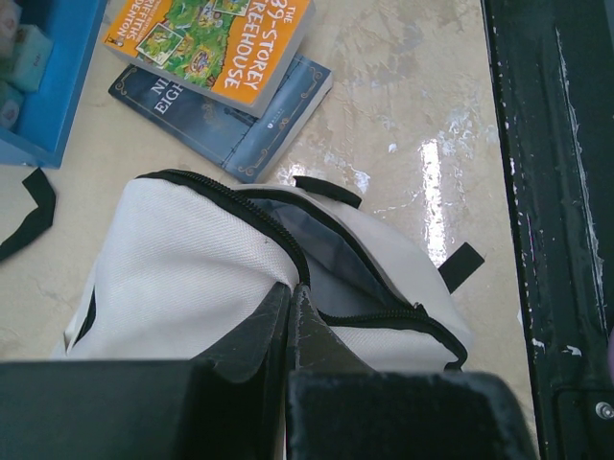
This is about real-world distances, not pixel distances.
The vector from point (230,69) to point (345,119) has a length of 0.128 m.
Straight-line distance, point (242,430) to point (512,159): 0.390 m.
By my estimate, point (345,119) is 0.398 m from the camera.
